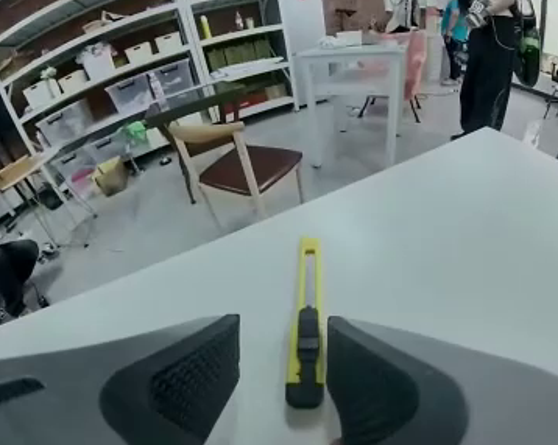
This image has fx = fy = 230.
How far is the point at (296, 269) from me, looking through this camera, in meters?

0.149

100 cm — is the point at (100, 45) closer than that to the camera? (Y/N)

N

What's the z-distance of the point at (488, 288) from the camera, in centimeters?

10.8

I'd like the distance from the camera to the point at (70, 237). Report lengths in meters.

1.597

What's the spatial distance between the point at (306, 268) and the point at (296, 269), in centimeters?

0.6

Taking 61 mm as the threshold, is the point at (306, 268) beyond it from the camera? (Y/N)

Y

